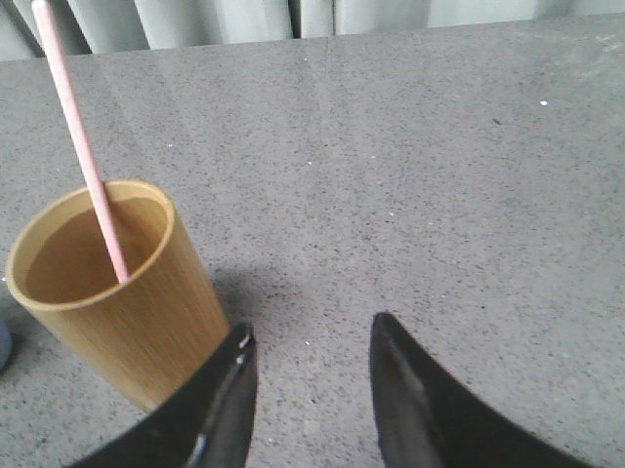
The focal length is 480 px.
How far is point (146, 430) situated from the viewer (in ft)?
0.231

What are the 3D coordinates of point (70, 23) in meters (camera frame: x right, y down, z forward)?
(-0.312, -0.260, 0.635)

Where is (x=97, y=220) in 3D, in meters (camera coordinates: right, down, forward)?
(-0.119, -0.001, 0.271)

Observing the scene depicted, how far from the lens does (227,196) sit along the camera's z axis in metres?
0.430

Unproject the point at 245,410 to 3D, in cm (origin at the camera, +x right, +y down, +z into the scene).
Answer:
(-1.2, 3.6, 9.2)

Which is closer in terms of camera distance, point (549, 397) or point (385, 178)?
point (549, 397)

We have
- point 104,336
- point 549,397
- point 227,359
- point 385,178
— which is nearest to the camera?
point 227,359

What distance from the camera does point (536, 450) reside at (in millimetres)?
61

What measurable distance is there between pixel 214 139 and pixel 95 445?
29.3 cm

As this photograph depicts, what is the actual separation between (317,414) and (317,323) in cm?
6.2

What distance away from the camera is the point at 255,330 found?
0.105 metres

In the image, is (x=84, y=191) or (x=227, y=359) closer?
(x=227, y=359)

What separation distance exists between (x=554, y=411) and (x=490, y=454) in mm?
261

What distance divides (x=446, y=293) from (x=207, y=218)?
0.676 feet

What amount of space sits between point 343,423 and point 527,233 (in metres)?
0.198

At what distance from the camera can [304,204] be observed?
413 mm

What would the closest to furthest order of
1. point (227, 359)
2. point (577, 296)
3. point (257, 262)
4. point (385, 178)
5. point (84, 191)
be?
point (227, 359)
point (84, 191)
point (577, 296)
point (257, 262)
point (385, 178)

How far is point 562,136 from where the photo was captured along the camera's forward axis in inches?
17.02

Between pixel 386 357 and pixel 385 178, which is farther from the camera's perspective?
pixel 385 178

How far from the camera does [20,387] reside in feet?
1.078

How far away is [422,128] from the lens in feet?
1.515

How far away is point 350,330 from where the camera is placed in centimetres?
32.9

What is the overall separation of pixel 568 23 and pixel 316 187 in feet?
1.224
